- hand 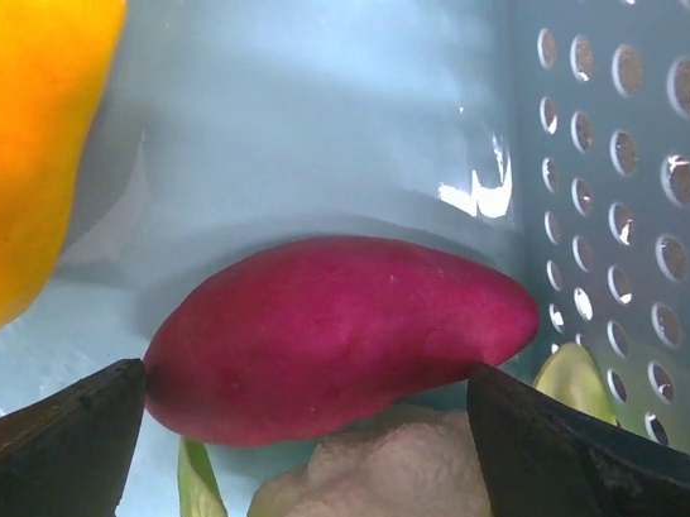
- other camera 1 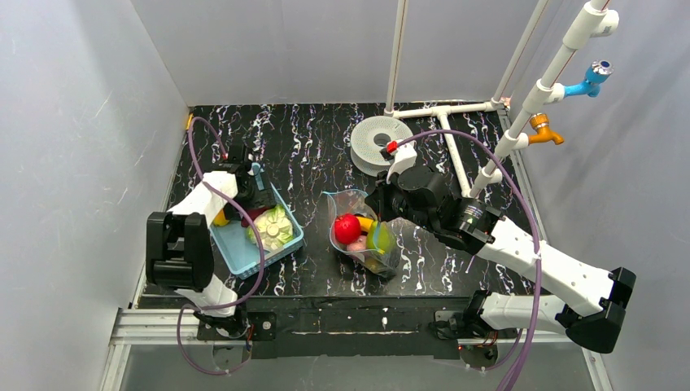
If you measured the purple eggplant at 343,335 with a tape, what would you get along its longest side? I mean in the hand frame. About 10.2cm
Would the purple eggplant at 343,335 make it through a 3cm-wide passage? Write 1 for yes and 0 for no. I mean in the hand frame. 0
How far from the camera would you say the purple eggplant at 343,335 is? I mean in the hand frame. About 13.7cm
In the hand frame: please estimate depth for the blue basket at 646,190 About 9.8cm
